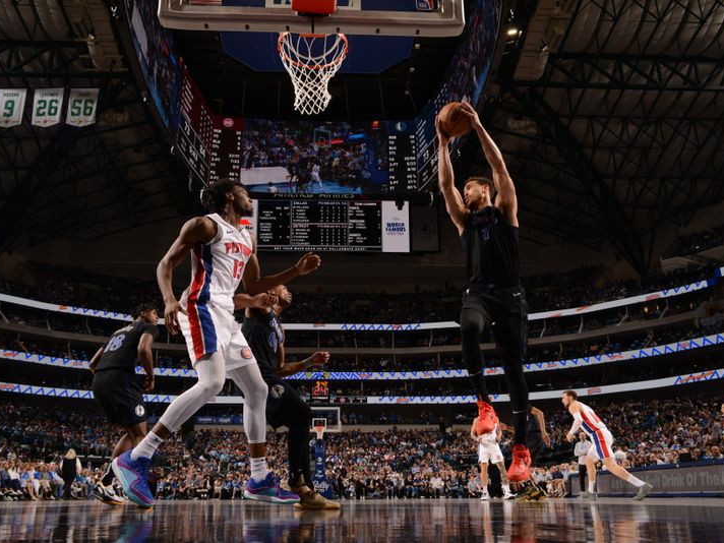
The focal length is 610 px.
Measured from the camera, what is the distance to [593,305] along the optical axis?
103ft

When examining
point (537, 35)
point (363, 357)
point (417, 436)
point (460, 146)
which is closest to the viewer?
point (537, 35)

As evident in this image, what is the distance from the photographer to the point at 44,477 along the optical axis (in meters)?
15.6

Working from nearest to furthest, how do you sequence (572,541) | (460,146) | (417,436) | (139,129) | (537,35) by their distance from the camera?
(572,541), (537,35), (460,146), (139,129), (417,436)

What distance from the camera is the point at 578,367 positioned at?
31.8 meters

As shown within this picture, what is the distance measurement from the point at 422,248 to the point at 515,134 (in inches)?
210

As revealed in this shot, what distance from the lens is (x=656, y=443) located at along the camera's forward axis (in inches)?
897

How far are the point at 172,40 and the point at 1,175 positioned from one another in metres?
12.8

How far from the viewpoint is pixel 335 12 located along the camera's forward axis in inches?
242

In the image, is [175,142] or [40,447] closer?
[175,142]

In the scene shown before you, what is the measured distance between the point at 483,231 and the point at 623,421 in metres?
26.5

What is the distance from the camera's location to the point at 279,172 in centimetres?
2175

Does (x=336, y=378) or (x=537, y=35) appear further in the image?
(x=336, y=378)

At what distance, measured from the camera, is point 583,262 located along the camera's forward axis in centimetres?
3670

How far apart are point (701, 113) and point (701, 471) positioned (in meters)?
18.0

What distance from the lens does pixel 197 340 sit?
3.98 m

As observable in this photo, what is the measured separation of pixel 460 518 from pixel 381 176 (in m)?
18.9

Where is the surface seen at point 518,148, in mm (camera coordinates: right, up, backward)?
(6838, 5373, -26856)

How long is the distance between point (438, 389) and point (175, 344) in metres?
15.3

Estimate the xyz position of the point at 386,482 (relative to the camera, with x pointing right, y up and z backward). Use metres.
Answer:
(0.87, -7.40, -21.37)

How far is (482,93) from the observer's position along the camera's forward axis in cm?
1686

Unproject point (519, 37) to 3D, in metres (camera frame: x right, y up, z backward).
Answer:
(4.19, 6.26, -16.37)

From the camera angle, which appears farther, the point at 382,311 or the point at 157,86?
the point at 382,311
